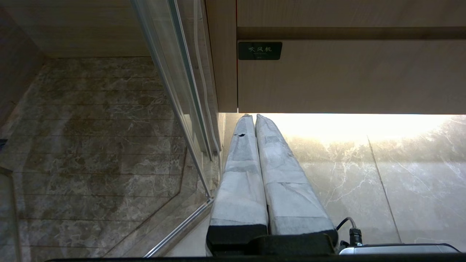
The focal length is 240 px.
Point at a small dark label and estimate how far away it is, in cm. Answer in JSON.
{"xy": [253, 50], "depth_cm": 51.3}
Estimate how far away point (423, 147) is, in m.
0.814
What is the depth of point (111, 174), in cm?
77.7
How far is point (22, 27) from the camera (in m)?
0.963
